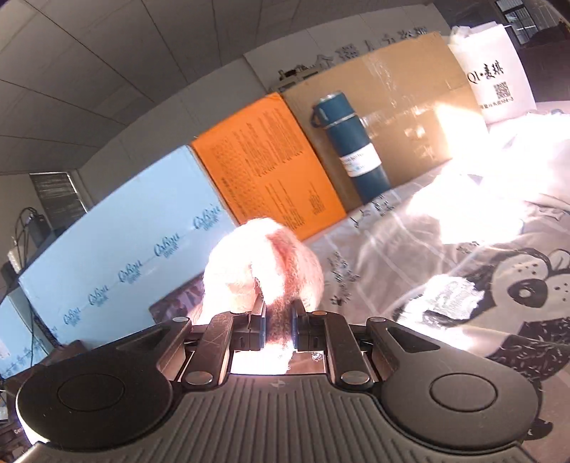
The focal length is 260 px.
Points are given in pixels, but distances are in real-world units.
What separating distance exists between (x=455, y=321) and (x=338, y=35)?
4652 millimetres

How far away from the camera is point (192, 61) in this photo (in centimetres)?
272.9

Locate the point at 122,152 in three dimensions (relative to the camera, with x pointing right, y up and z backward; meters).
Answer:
(-2.359, 1.308, -3.470)

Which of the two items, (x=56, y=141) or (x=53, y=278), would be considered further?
(x=56, y=141)

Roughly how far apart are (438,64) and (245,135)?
43.2 cm

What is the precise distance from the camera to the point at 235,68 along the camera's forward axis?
3.391 metres

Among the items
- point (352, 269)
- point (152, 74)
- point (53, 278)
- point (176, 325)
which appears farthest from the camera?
point (152, 74)

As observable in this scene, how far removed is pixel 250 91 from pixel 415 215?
12.739 feet

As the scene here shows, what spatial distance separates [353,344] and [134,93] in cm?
361.7

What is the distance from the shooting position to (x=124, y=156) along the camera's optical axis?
137.42 inches

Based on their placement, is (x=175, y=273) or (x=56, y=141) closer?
(x=175, y=273)

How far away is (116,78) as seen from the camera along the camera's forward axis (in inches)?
81.53

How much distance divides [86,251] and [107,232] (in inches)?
2.21

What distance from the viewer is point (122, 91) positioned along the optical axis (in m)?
2.376

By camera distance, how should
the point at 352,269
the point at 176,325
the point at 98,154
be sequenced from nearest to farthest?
the point at 176,325
the point at 352,269
the point at 98,154

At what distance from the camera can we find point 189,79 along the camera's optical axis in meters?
3.210

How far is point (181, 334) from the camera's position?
0.078 metres

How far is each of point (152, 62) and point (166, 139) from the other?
1415 mm

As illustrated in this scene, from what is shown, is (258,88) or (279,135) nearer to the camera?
(279,135)

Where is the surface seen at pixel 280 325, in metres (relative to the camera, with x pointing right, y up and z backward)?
(0.002, -0.040, -0.117)

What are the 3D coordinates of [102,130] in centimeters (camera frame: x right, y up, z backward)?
(-241.9, 147.9, -291.4)

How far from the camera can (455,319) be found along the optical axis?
0.494 ft

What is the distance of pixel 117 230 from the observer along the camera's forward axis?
39.6cm
